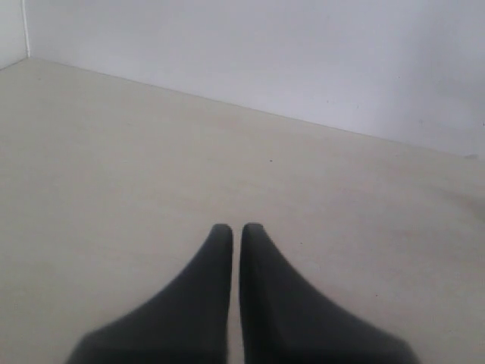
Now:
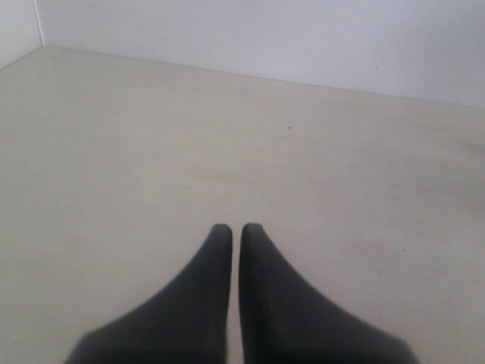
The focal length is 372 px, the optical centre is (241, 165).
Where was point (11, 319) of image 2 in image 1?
out of view
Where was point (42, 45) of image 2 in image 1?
[28, 56]
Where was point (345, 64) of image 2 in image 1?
[329, 102]
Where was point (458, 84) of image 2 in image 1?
[435, 131]
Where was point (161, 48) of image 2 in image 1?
[150, 70]
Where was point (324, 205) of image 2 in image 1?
[303, 244]
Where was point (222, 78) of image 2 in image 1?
[209, 105]
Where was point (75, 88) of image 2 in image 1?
[58, 103]
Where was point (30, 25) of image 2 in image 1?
[18, 35]
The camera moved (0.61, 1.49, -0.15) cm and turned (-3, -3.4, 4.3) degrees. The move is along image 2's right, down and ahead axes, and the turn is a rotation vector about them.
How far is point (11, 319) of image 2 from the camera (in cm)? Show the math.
Match in image 1: out of view, so can't triangulate
Estimated depth ≈ 27.0 cm
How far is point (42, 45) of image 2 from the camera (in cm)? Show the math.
Match in image 1: (28, 56)
Lens distortion: small
Without the rotation = (28, 56) rotated by (3, 3.4, -4.3) degrees = (45, 54)
Shift in y = 54 − 45 = 9 px, too small to triangulate
Estimated depth ≈ 68.3 cm
